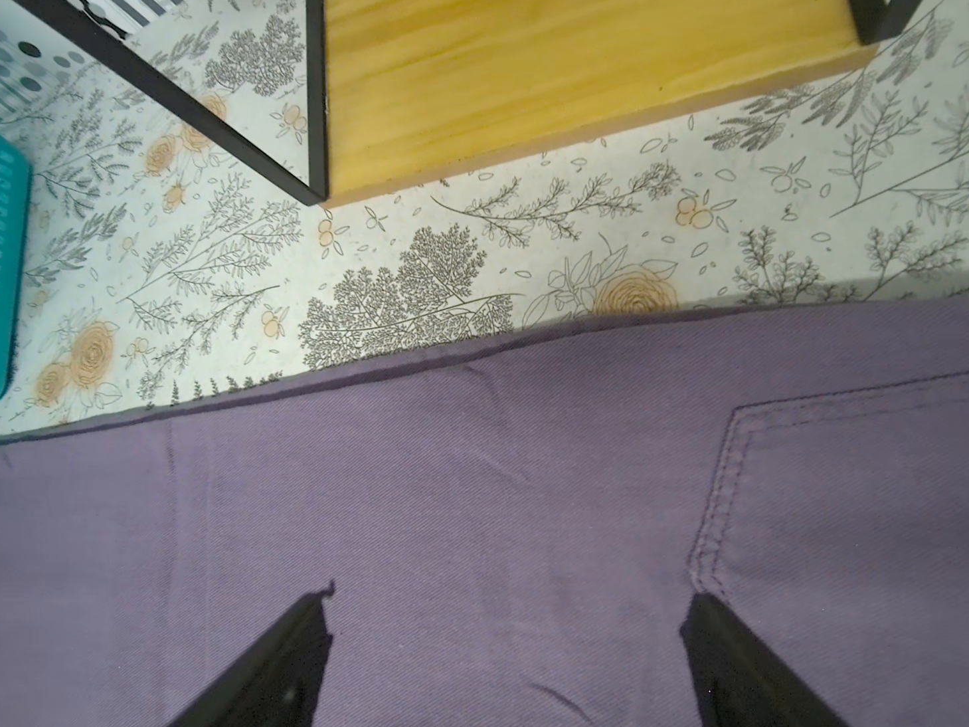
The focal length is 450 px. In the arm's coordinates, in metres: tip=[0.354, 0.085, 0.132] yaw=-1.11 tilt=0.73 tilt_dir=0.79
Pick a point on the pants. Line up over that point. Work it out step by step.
Pants: at (497, 503)
Spot straight below the gripper: (581, 539)
Error right in the image ≈ -0.041 m
Error up in the image ≈ 0.015 m
Image right, in the arm's axes = (cos(yaw), sin(yaw)) = (cos(-1.11), sin(-1.11)) = (0.445, -0.896)
Image up, in the arm's axes = (-sin(yaw), cos(yaw)) = (0.896, 0.445)
Move = error right * image right + error up * image up = -0.041 * (0.445, -0.896) + 0.015 * (0.896, 0.445) = (-0.005, 0.043) m
New position = tip + move = (0.354, 0.085) + (-0.005, 0.043) = (0.349, 0.128) m
Distance to move = sqrt((-0.005)^2 + 0.043^2) = 0.043 m
Lined up before the move (within 0.02 m)? 0.043 >= 0.02, so no
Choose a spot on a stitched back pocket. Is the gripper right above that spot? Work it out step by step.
Stitched back pocket: at (896, 490)
Spot straight below the gripper: (581, 539)
Error right in the image ≈ 0.123 m
Error up in the image ≈ 0.023 m
Image right, in the arm's axes = (cos(yaw), sin(yaw)) = (cos(-1.11), sin(-1.11)) = (0.445, -0.896)
Image up, in the arm's axes = (-sin(yaw), cos(yaw)) = (0.896, 0.445)
Move = error right * image right + error up * image up = 0.123 * (0.445, -0.896) + 0.023 * (0.896, 0.445) = (0.075, -0.100) m
New position = tip + move = (0.354, 0.085) + (0.075, -0.100) = (0.429, -0.015) m
Distance to move = sqrt(0.075^2 + (-0.100)^2) = 0.125 m
Lined up (within 0.02 m)? 0.125 >= 0.02, so no
